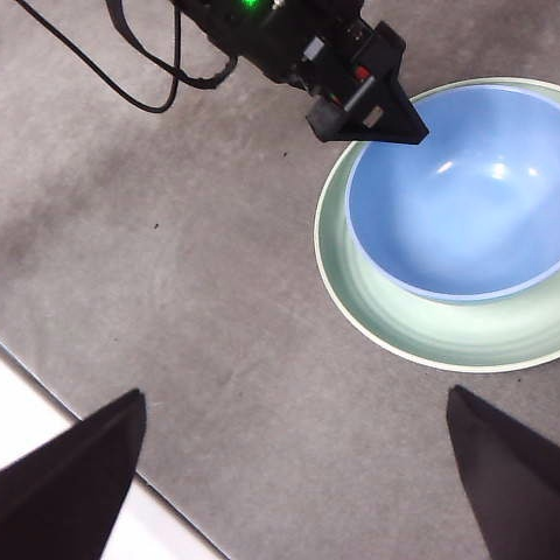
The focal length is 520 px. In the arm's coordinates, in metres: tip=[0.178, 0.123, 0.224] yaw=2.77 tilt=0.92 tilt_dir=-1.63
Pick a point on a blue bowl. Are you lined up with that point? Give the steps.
Blue bowl: at (474, 193)
Where the gripper would land if lowered straight down: (433, 495)
Error right in the picture ≈ 0.050 m
Error up in the picture ≈ 0.186 m
Picture right, in the arm's axes = (cos(yaw), sin(yaw)) = (cos(2.77), sin(2.77)) = (-0.932, 0.363)
Picture up, in the arm's axes = (-sin(yaw), cos(yaw)) = (-0.363, -0.932)
Move = error right · picture right + error up · picture up = 0.050 · (-0.932, 0.363) + 0.186 · (-0.363, -0.932) = (-0.114, -0.155) m
Target = tip + move = (0.178, 0.123) + (-0.114, -0.155) = (0.064, -0.032) m
Distance to move = √((-0.114)² + (-0.155)²) = 0.192 m
Lined up (within 0.02 m)? 0.192 ≥ 0.02, so no
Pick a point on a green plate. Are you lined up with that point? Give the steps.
Green plate: at (497, 333)
Where the gripper would land if lowered straight down: (433, 495)
Error right in the picture ≈ 0.048 m
Error up in the picture ≈ 0.086 m
Picture right, in the arm's axes = (cos(yaw), sin(yaw)) = (cos(2.77), sin(2.77)) = (-0.932, 0.363)
Picture up, in the arm's axes = (-sin(yaw), cos(yaw)) = (-0.363, -0.932)
Move = error right · picture right + error up · picture up = 0.048 · (-0.932, 0.363) + 0.086 · (-0.363, -0.932) = (-0.076, -0.063) m
Target = tip + move = (0.178, 0.123) + (-0.076, -0.063) = (0.102, 0.060) m
Distance to move = √((-0.076)² + (-0.063)²) = 0.099 m
Lined up (within 0.02 m)? 0.099 ≥ 0.02, so no
